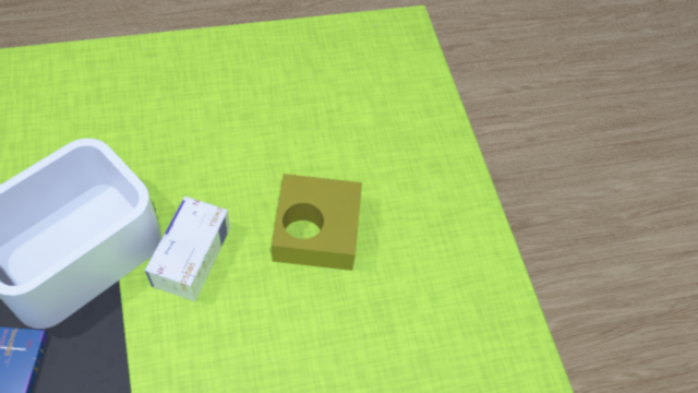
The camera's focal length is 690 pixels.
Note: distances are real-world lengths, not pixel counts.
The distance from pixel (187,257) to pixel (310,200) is 128 millimetres.
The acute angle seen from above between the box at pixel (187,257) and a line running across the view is 72 deg.
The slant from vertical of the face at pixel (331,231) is 90 deg.
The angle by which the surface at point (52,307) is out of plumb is 0 deg.
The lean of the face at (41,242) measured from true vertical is 90 deg.
